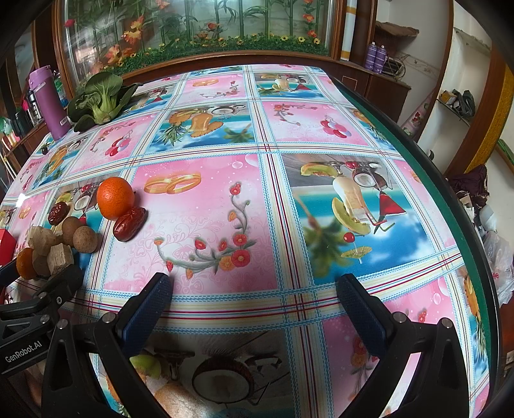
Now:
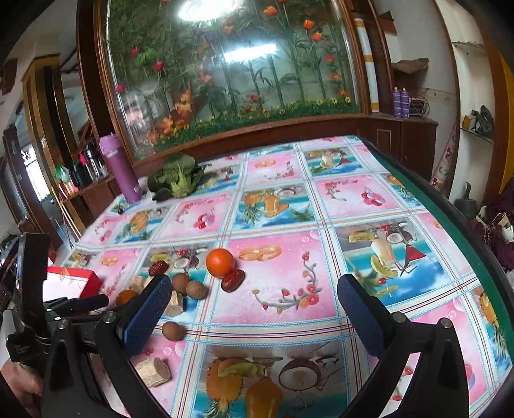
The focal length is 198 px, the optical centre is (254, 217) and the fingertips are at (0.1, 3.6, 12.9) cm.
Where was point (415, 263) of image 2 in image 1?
[393, 219]
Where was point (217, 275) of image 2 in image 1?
[109, 216]
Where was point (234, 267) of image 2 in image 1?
[133, 204]
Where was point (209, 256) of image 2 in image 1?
[99, 191]
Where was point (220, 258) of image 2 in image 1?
[111, 190]
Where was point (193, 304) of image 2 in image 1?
[86, 260]
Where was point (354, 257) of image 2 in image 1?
[308, 197]
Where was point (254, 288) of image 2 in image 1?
[158, 236]
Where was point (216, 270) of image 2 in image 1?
[107, 208]
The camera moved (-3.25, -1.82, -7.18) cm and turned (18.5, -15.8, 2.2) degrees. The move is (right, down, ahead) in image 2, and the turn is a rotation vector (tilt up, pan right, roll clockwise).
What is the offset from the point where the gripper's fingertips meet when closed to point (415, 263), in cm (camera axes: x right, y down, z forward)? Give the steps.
In image 1: (393, 219)
Lens distortion: too large to triangulate
Depth by eye ≈ 17.0 cm
Right of the camera ≈ 18.9 cm
Down from the camera ≈ 5.4 cm
From the fingertips = (right, down, depth) − fingertips = (18.9, 5.4, 17.0) − (0.1, 3.6, 12.9) = (18.8, 1.8, 4.1) cm
Would closing now pinch that exact spot? no
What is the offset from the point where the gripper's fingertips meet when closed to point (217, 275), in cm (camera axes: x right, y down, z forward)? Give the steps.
In image 1: (109, 216)
Lens distortion: too large to triangulate
Depth by eye ≈ 21.4 cm
Right of the camera ≈ -4.2 cm
Down from the camera ≈ 6.5 cm
From the fingertips = (right, down, depth) − fingertips = (-4.2, 6.5, 21.4) − (0.1, 3.6, 12.9) = (-4.3, 2.9, 8.5) cm
Would closing now pinch that exact spot? no
